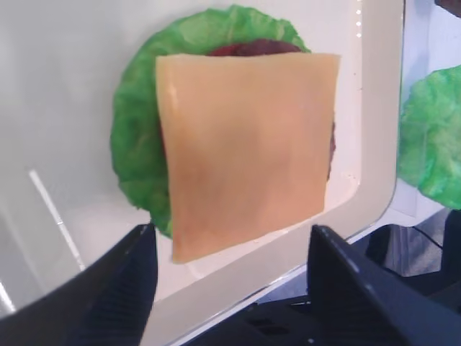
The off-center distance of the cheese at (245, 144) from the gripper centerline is 6 mm to the right.
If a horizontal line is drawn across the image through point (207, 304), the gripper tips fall above it.
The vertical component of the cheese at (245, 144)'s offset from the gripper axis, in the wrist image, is 20 mm up.
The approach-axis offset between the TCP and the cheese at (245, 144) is 41 mm.
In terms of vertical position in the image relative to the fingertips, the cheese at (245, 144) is further up.
